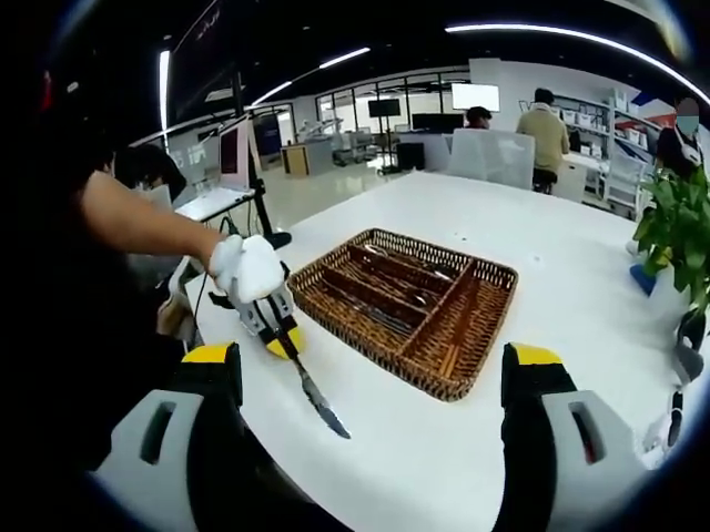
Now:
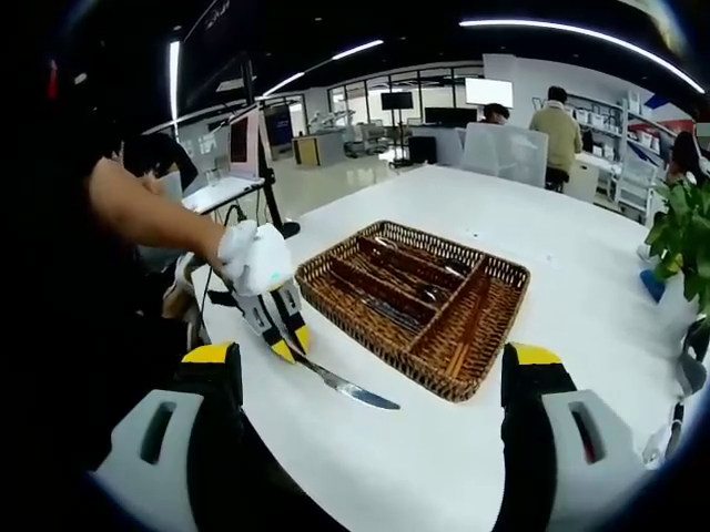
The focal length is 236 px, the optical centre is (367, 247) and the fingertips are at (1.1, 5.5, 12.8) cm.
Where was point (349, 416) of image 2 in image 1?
[344, 418]
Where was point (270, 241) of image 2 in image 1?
[260, 252]
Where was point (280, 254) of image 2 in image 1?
[274, 264]
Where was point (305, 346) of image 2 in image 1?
[300, 351]
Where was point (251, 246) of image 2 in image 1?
[241, 258]
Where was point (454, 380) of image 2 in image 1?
[446, 380]
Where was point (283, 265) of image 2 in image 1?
[277, 275]
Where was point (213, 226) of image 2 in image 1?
[209, 234]
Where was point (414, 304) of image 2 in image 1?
[405, 308]
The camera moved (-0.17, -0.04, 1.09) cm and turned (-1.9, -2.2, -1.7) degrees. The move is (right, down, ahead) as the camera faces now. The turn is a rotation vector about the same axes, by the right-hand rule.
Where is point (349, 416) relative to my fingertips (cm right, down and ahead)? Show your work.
In image 1: (344, 418)
Lens distortion: too large to triangulate
Depth ≈ 22.9 cm
Right of the camera ≈ -2.2 cm
Down from the camera ≈ 20.5 cm
From the fingertips = (right, down, depth) - fingertips = (-2.2, 20.5, 22.9) - (1.1, 5.5, 12.8) = (-3.3, 15.0, 10.1) cm
Between the fingers? no
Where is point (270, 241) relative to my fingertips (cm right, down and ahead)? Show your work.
In image 1: (260, 252)
Lens distortion: small
Without the rotation = (260, 252) rotated by (1.9, 2.2, 1.7) degrees = (271, 241)
Parallax in x = 271 - 270 = 1 px, too small to triangulate
Depth ≈ 22.7 cm
Right of the camera ≈ -9.9 cm
Down from the camera ≈ -0.7 cm
From the fingertips = (right, down, depth) - fingertips = (-9.9, -0.7, 22.7) - (1.1, 5.5, 12.8) = (-11.0, -6.2, 9.9) cm
Between the fingers? no
